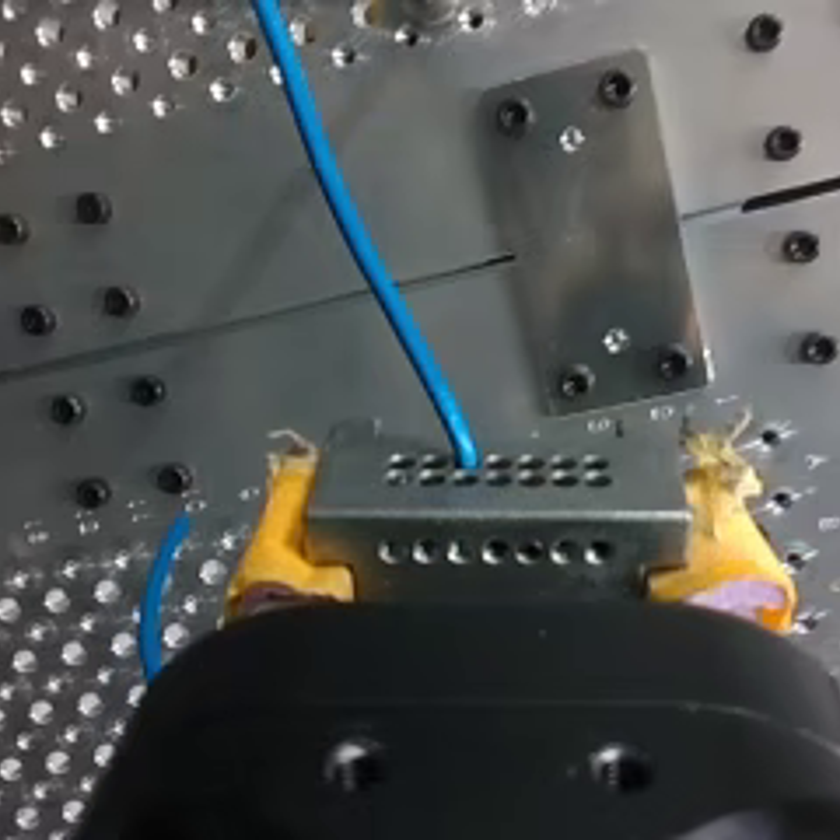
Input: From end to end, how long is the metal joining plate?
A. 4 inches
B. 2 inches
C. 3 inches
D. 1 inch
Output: A. 4 inches
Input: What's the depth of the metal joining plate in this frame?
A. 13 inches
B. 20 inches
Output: A. 13 inches
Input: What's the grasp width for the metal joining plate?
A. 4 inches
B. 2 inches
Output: B. 2 inches
